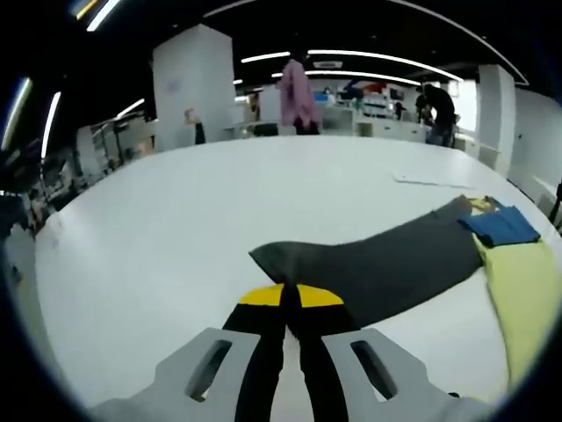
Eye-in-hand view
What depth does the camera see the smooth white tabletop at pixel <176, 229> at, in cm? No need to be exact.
That's 27 centimetres.
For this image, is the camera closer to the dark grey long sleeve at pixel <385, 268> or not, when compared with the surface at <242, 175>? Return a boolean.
true
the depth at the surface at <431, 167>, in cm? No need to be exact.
Looks like 46 centimetres.
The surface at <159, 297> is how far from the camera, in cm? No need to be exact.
I'd estimate 15 centimetres.
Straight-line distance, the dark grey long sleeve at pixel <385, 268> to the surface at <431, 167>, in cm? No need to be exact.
It comes to 50 centimetres.
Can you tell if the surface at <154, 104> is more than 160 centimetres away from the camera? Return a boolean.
true
